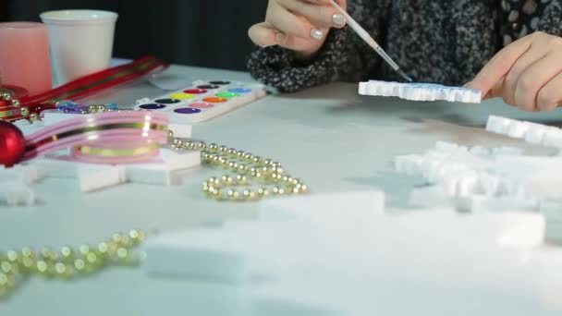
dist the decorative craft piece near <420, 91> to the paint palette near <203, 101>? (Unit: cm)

It comes to 27 cm.

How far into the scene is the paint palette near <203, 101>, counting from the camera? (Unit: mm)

Close to 1352 mm.

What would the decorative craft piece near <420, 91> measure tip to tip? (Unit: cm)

Probably 13 cm.

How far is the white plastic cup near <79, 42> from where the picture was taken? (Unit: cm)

The white plastic cup near <79, 42> sits about 143 cm away.

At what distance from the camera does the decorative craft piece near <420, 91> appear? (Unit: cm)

The depth is 122 cm.

